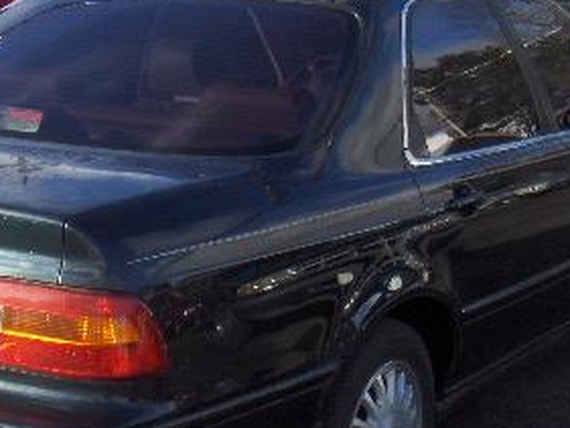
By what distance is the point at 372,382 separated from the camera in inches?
151

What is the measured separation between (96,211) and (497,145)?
1745mm

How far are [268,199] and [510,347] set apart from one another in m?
1.42

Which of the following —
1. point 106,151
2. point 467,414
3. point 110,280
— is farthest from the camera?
point 467,414

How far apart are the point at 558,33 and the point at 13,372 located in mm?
2812

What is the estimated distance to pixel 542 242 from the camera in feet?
15.6

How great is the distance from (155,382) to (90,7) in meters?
1.72

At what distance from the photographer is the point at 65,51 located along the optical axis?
4.33 m

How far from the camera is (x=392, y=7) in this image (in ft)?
14.0

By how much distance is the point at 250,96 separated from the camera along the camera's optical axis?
3990mm

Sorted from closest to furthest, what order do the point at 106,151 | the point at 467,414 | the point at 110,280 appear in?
the point at 110,280 < the point at 106,151 < the point at 467,414

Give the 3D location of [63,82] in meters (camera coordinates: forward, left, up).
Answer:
(4.21, 0.64, 0.38)

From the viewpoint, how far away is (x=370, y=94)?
13.1 ft

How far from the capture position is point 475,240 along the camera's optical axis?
431 cm

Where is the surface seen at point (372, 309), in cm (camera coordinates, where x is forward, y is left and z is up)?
(376, -22, -25)

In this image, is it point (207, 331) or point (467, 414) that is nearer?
point (207, 331)

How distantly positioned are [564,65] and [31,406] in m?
2.76

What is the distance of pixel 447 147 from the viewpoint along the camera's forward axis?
14.1 feet

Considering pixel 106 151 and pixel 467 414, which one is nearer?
pixel 106 151

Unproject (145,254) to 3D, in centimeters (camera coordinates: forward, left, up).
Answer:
(317, 31, -9)

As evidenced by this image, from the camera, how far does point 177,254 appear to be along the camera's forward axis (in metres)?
3.23

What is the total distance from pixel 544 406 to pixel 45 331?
8.30 feet
